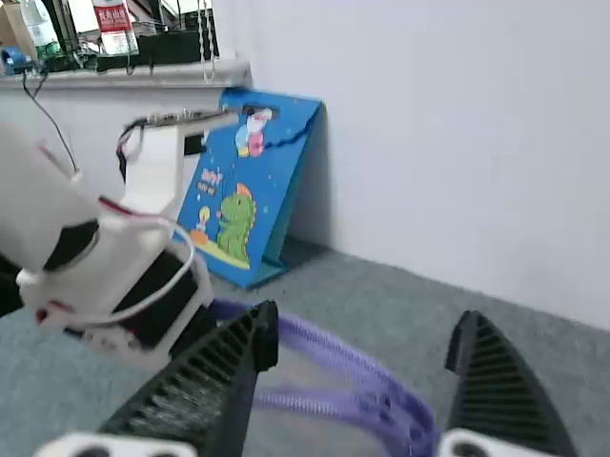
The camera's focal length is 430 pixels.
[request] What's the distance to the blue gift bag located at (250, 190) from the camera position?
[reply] 57.7 centimeters
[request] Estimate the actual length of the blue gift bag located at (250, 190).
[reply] 25.4 centimeters
